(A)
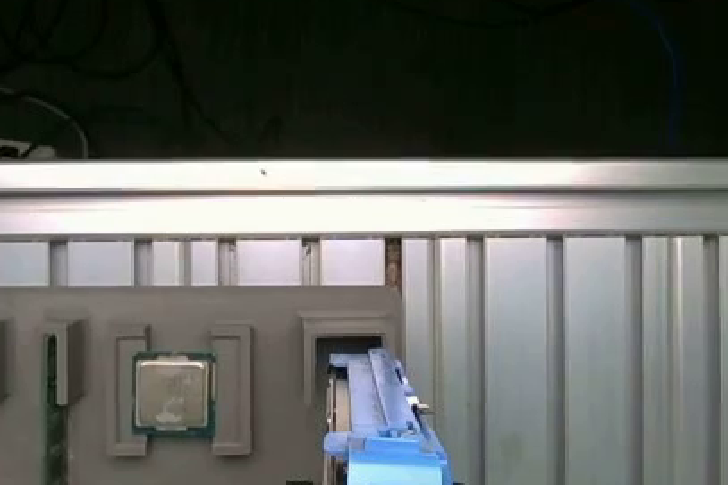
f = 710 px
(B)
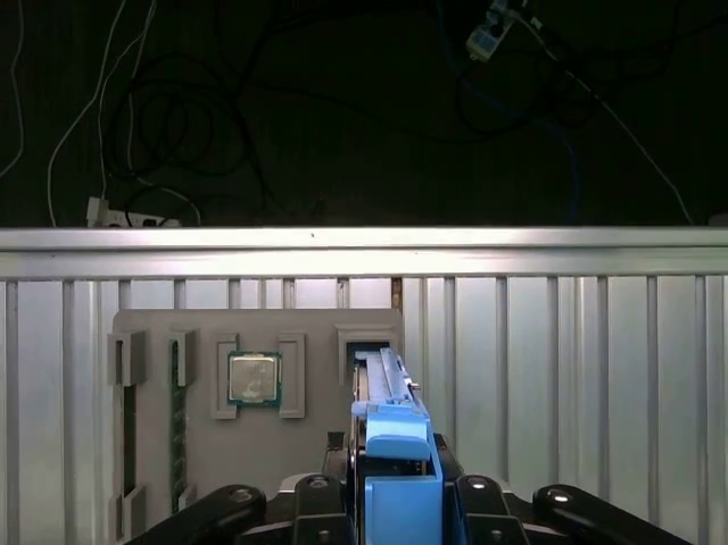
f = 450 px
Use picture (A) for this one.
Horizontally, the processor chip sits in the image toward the left.
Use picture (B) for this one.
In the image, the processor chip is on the left.
